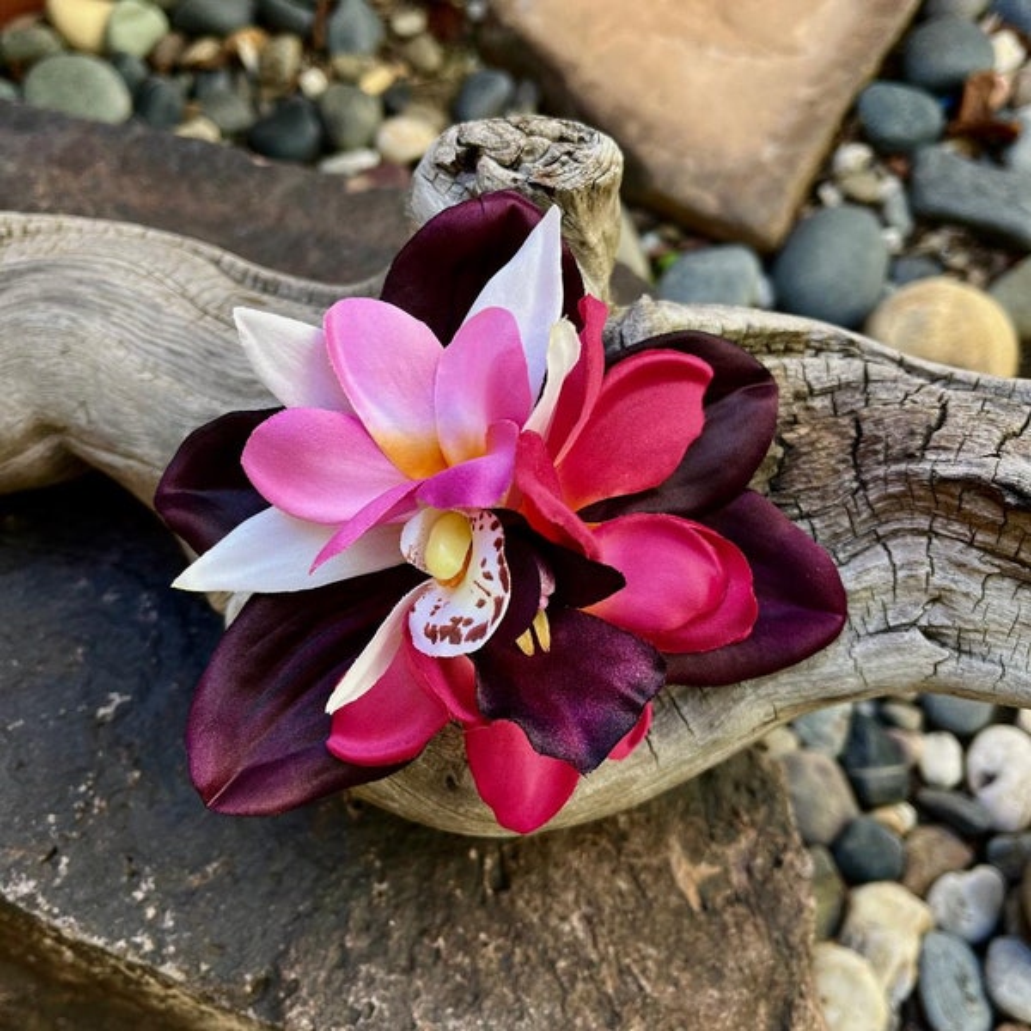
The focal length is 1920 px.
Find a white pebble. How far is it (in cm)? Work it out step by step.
Position in the image: (968, 902)
Edge pixels: (940, 928), (999, 872)
Apparent size = √((999 - 940)² + (928 - 872)²) = 81 px
True size ≈ 2.6 cm
Distance from the camera = focal length · true size / apparent size = 1920 · 2.6 / 81 = 61.6 cm
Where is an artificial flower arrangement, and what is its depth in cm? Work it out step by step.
Position in the image: (481, 533)
Edge pixels: (177, 585), (770, 435)
Apparent size = √((770 - 177)² + (585 - 435)²) = 612 px
True size ≈ 12.5 cm
Distance from the camera = focal length · true size / apparent size = 1920 · 12.5 / 612 = 39.2 cm
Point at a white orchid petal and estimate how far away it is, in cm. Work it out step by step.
Position in the image: (286, 557)
Edge pixels: (172, 585), (399, 545)
Apparent size = √((399 - 172)² + (585 - 545)²) = 230 px
True size ≈ 4.8 cm
Distance from the camera = focal length · true size / apparent size = 1920 · 4.8 / 230 = 40.1 cm
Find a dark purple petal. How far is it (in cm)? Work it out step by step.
Position in the image: (284, 696)
Edge pixels: (220, 811), (356, 578)
Apparent size = √((356 - 220)² + (811 - 578)²) = 270 px
True size ≈ 5.7 cm
Distance from the camera = focal length · true size / apparent size = 1920 · 5.7 / 270 = 40.5 cm
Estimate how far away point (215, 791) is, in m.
0.404
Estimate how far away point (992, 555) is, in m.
0.429
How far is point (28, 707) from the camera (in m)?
0.484
